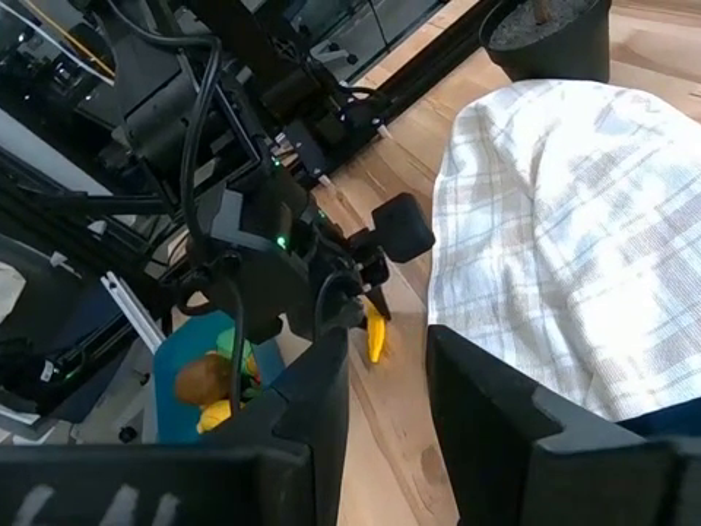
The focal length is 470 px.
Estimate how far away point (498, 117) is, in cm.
45.5
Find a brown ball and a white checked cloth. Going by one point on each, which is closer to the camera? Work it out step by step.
Brown ball: pixel (203, 379), depth ~ 46.9 cm
White checked cloth: pixel (619, 276), depth ~ 33.6 cm
Compare the depths: 33.6 < 46.9
Closer to the camera: white checked cloth
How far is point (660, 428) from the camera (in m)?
0.253
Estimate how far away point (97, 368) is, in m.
0.751
